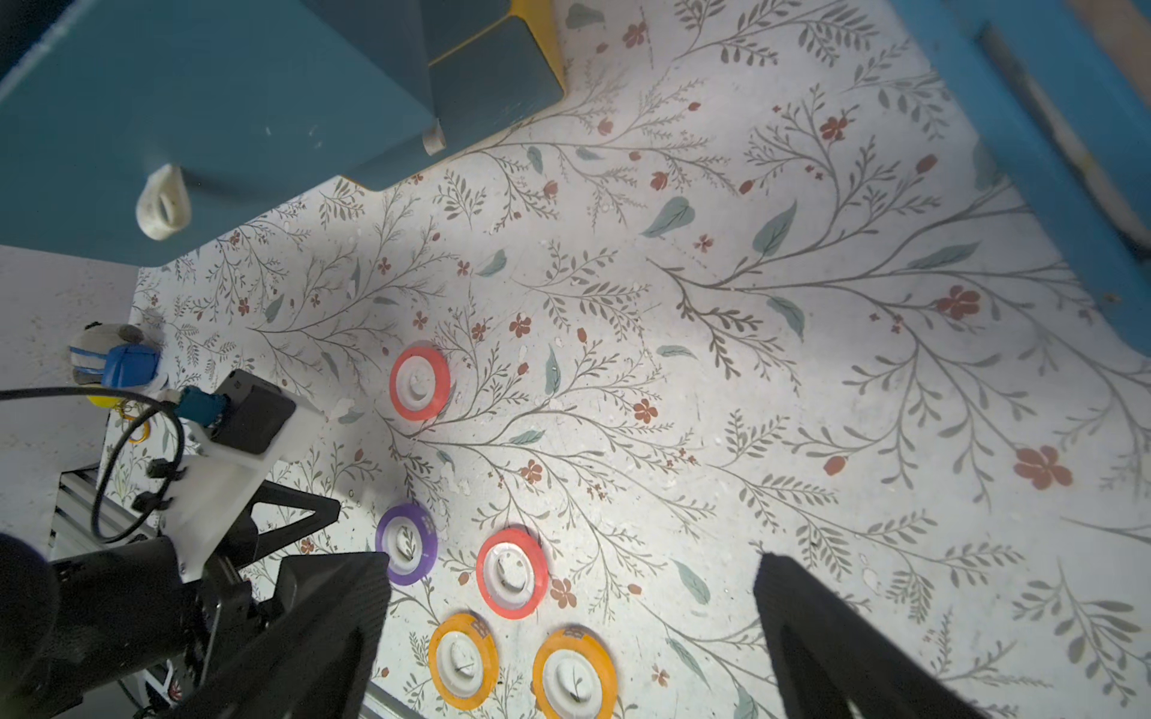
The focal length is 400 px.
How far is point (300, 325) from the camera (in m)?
0.39
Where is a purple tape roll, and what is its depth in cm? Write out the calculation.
Pixel: (405, 532)
Opposite edges: (392, 508), (423, 576)
Size in pixels = √((423 − 392)² + (576 − 508)²) = 75 px
True size ≈ 5.4 cm
Distance from the camera = focal length × true size ÷ size in pixels = 400 × 5.4 ÷ 75 = 28.8 cm
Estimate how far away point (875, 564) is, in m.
0.20
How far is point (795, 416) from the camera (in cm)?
22.2
